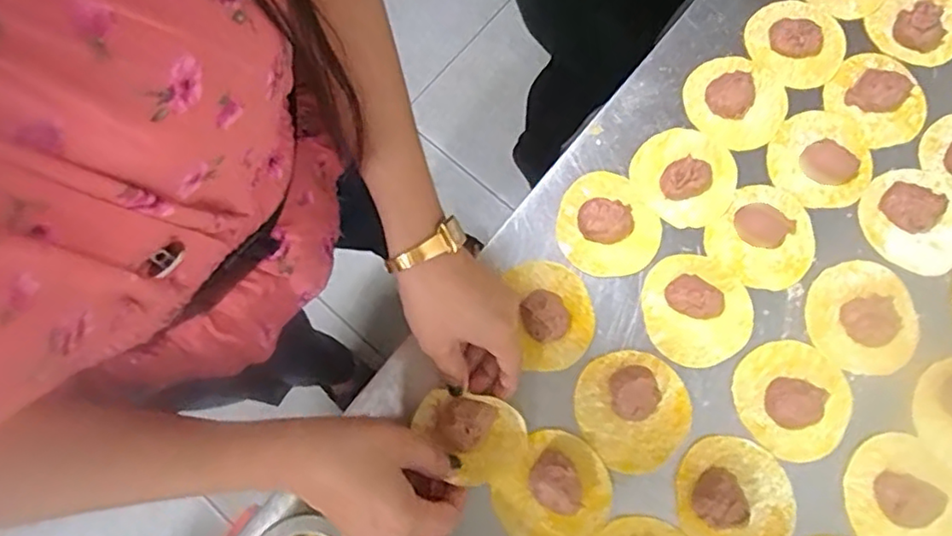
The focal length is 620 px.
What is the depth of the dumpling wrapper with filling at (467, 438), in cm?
43.3
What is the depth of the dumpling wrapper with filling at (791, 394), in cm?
44.5
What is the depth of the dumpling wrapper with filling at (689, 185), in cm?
49.1
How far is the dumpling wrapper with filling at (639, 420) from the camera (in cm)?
44.5
